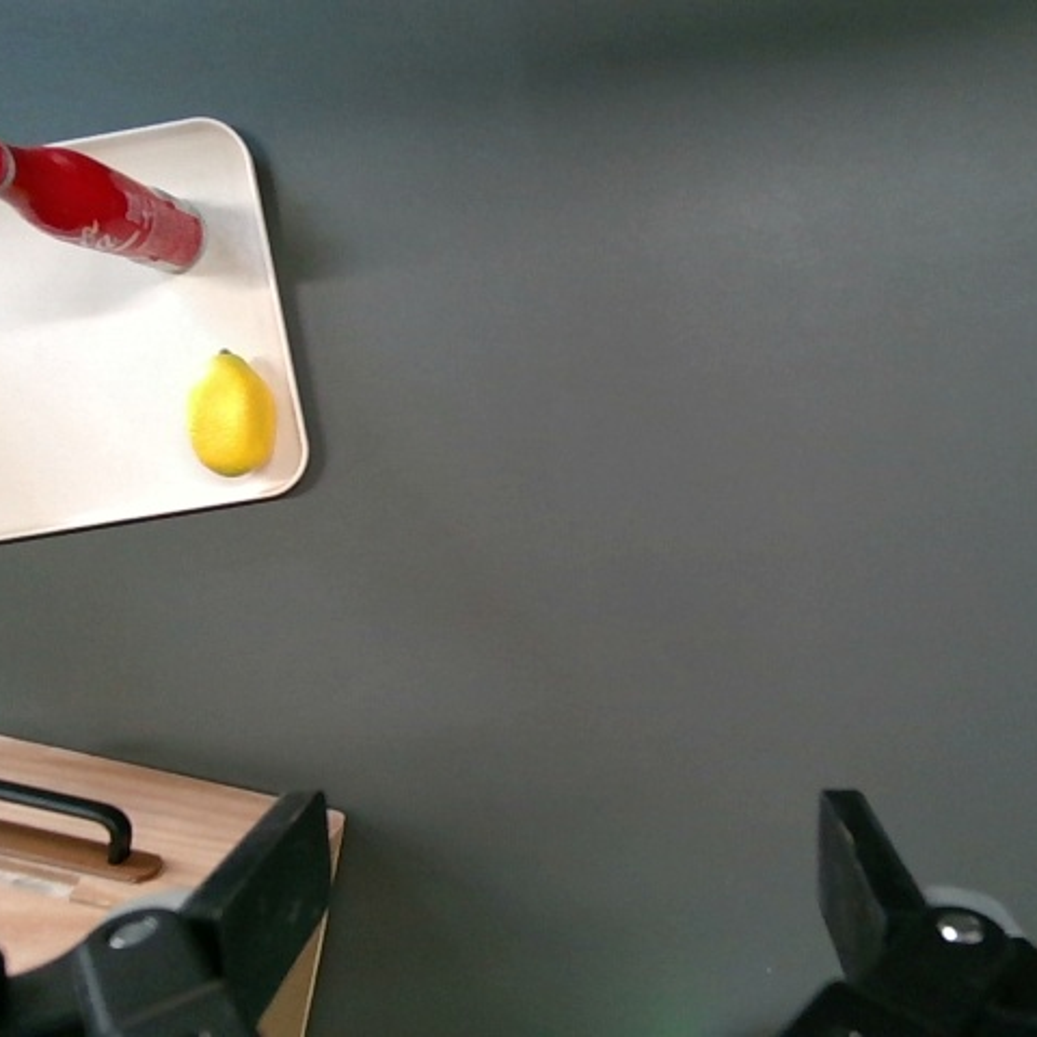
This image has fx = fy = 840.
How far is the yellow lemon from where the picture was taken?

~56.0 cm

